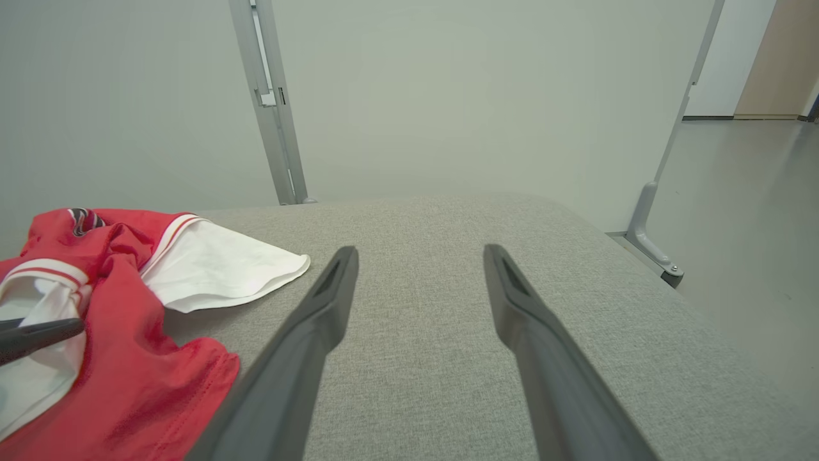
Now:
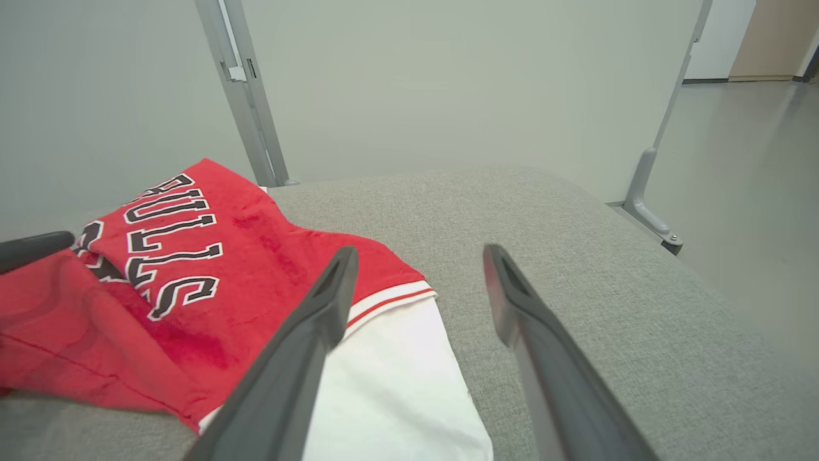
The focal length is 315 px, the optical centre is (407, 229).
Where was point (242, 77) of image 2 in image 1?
[272, 101]
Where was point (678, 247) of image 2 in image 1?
[679, 278]
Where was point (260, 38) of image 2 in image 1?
[290, 69]
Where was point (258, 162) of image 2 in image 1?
[280, 181]
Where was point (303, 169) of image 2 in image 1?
[320, 188]
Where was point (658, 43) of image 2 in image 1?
[657, 84]
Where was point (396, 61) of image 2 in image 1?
[412, 94]
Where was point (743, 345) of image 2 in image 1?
[719, 360]
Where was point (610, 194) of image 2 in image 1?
[612, 224]
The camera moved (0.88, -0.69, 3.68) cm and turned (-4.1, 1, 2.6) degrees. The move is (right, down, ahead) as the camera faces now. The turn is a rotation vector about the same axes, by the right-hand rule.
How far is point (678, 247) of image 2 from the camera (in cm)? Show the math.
In image 1: (679, 278)
Lens distortion: too large to triangulate
Estimated depth ≈ 79.5 cm
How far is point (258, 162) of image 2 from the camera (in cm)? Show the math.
In image 1: (280, 181)
Lens distortion: small
Without the rotation = (280, 181) rotated by (4.1, -1, -2.6) degrees = (269, 163)
Shift in x = 269 − 258 = 11 px
Pixels from centre = 269 − 407 = -138 px
Depth = (focal length × move right − pixels from centre × move ahead) / shift = (315 × 0.88 − (-138) × 3.68) / 11 = (277.2 − (-507.84)) / 11 = 785.04 / 11 = 71.4 cm
